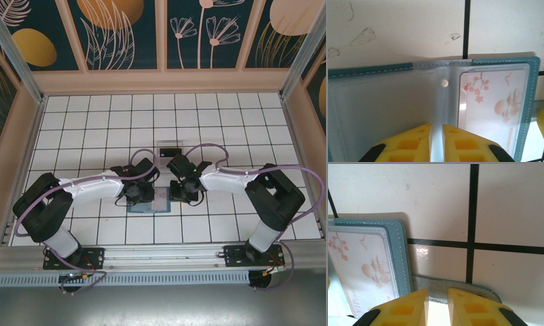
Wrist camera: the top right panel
TCP lateral offset to the open card holder @ (371, 66) (cm; use signs: + is right) = -4.1
camera range to the open card holder @ (371, 66) (cm) = 8.4
